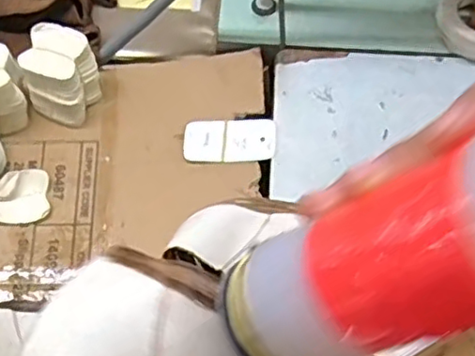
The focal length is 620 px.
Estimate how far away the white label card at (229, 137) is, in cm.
72.0
